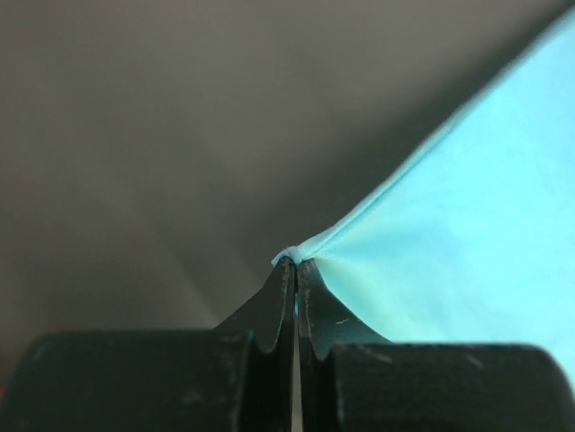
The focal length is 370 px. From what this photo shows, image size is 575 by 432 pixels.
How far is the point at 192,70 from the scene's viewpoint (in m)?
0.235

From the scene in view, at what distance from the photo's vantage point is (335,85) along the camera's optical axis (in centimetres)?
24.5

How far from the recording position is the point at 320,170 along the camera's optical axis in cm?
24.2

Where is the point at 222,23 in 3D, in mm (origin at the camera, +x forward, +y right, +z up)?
(238, -42, 123)

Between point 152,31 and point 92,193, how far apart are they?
10.7 cm

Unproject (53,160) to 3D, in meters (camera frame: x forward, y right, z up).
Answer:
(0.223, -0.140, 0.033)

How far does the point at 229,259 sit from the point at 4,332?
0.445 feet

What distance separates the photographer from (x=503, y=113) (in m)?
0.246

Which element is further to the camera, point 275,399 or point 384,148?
point 384,148

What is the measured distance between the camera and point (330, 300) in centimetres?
9.9

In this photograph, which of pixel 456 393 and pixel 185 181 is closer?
pixel 456 393

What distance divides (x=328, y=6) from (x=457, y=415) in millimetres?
268

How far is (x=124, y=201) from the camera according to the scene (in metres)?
0.227

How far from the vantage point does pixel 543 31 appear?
0.264 meters

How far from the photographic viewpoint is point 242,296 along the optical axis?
233 mm

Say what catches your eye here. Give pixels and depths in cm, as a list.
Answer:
- cloth (481, 239): 24.7 cm

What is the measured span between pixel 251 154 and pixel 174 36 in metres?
0.088
